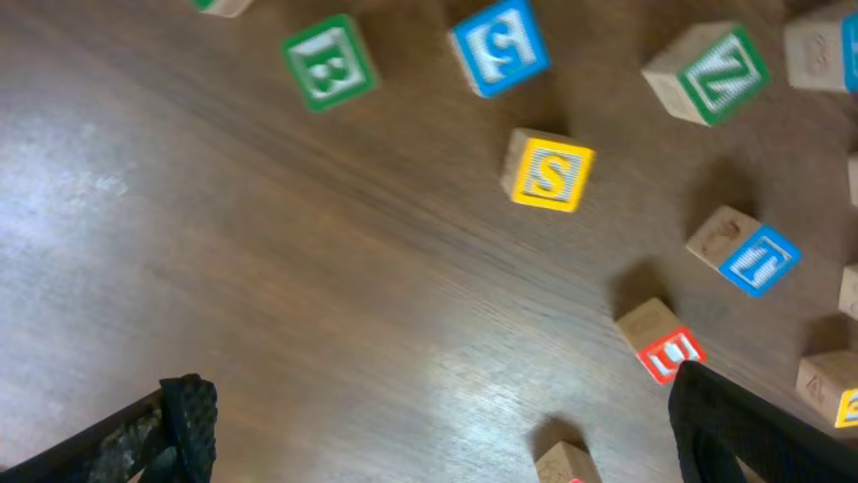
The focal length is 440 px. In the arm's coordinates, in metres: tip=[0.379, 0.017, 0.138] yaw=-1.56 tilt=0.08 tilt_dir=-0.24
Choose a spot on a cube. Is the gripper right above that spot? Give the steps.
Cube: pixel (707, 74)
Spot straight below the gripper: (423, 202)
Gap right in the picture ~ 0.118 m
Gap up in the picture ~ 0.066 m
Picture right, in the arm's axes = (cos(yaw), sin(yaw)) = (cos(-1.56), sin(-1.56)) = (0.011, -1.000)
Picture up, in the arm's axes = (-sin(yaw), cos(yaw)) = (1.000, 0.011)
Move = gap right * picture right + gap up * picture up = 0.118 * (0.011, -1.000) + 0.066 * (1.000, 0.011) = (0.067, -0.117) m
Target = tip + move = (0.379, 0.017) + (0.067, -0.117) = (0.446, -0.100) m
Distance to move = sqrt(0.067**2 + (-0.117)**2) = 0.135 m
Lined up (within 0.02 m)? 0.135 >= 0.02, so no
